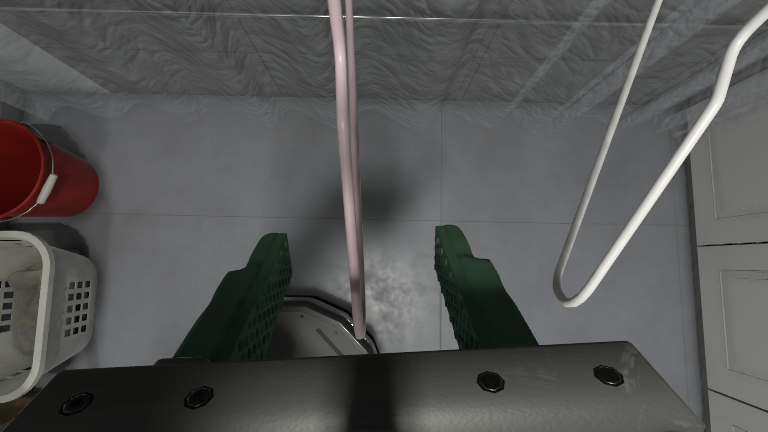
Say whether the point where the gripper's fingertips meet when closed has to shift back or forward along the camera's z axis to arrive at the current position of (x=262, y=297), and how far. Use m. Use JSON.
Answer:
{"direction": "back", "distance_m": 0.041}

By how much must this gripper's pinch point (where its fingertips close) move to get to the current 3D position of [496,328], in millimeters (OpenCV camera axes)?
(38, 14, -65)

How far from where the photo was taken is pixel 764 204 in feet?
3.371

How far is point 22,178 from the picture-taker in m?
1.257

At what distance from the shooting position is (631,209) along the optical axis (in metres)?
1.319

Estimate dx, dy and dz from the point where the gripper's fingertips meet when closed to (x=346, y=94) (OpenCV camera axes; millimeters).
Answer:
(-2, -51, -46)

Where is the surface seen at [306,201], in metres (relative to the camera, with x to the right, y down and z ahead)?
(-0.263, -0.049, 1.312)

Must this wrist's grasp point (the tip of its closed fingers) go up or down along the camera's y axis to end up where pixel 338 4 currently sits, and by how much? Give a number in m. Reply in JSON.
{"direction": "up", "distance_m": 0.072}

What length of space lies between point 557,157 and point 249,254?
3.606ft

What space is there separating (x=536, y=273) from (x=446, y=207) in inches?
14.56

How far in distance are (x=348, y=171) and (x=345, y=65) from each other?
1.27 inches

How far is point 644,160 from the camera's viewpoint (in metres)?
1.340

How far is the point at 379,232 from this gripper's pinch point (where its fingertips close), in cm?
114.0

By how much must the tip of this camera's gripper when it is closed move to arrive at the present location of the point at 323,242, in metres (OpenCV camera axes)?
(-0.193, 0.074, 1.133)

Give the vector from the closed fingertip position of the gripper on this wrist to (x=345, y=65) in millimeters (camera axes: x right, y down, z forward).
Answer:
(-3, -60, -44)

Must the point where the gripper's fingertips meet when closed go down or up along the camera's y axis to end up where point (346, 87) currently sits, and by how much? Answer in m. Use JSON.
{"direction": "up", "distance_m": 0.053}

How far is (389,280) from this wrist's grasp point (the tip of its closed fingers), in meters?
1.138

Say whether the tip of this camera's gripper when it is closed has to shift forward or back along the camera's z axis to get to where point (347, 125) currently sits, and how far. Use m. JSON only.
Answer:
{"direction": "back", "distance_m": 0.047}

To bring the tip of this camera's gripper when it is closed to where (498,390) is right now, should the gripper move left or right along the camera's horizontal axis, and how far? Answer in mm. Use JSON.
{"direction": "right", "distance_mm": 28}

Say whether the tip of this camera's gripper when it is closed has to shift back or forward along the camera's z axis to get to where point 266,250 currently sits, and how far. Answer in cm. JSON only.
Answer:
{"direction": "back", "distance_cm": 2.0}
